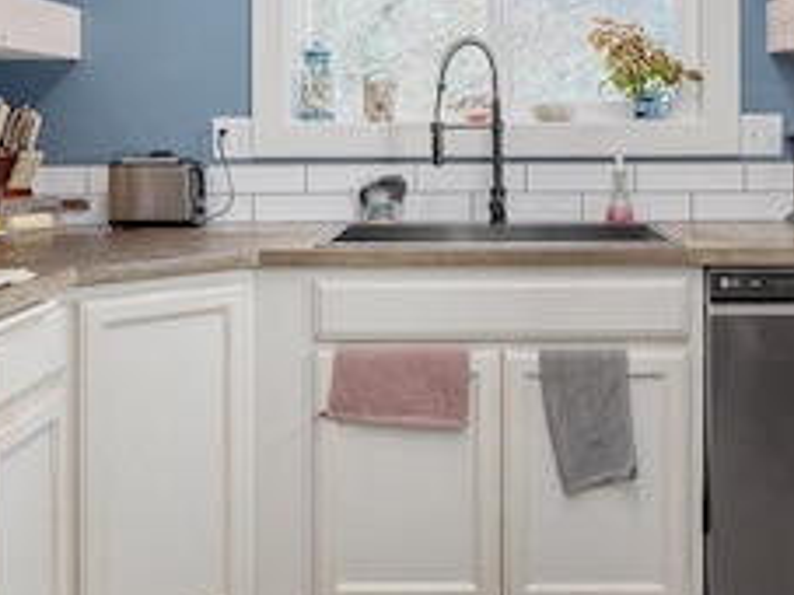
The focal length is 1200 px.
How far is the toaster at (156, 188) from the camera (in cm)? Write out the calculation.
Edge pixels: (106, 188), (206, 188)
Actual size ≈ 25.2 cm
Size in the image = 206 - 106 = 100 px
Depth = focal length · actual size / size in the image = 1200 · 25.2 / 100 = 302.4 cm
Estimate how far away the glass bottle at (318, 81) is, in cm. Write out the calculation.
Edge pixels: (316, 42), (316, 121)
Actual size ≈ 21.8 cm
Size in the image = 121 - 42 = 79 px
Depth = focal length · actual size / size in the image = 1200 · 21.8 / 79 = 331.1 cm
